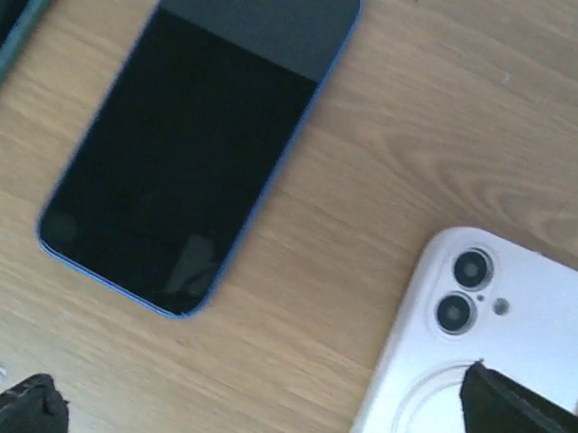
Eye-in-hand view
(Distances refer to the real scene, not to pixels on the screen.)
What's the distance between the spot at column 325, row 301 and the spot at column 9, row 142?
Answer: 138 mm
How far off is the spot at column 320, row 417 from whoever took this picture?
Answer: 185 mm
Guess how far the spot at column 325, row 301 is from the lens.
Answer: 189 mm
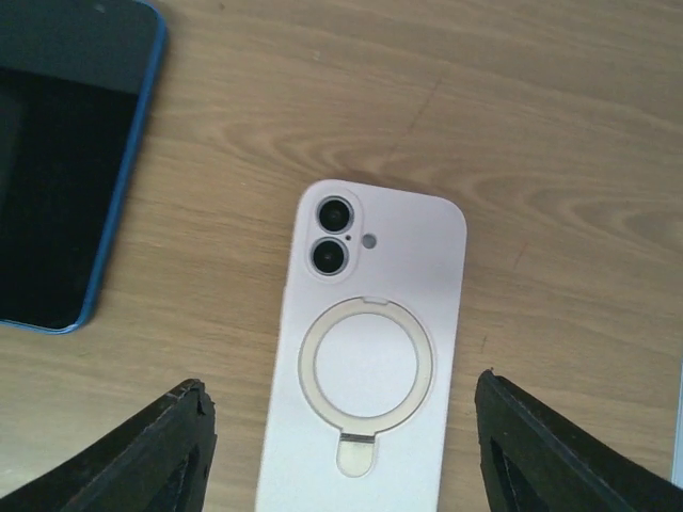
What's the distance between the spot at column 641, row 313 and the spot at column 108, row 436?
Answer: 227 mm
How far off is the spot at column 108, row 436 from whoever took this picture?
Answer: 66 mm
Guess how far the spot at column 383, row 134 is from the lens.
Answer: 196 mm
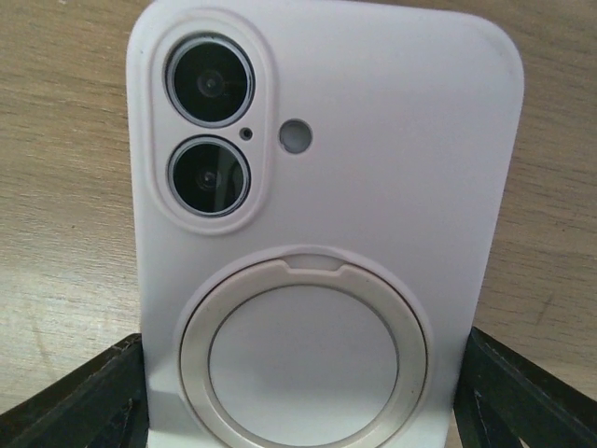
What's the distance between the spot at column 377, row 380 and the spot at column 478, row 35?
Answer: 74 mm
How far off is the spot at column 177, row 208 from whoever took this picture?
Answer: 72 mm
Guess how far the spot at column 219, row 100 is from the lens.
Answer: 68 mm
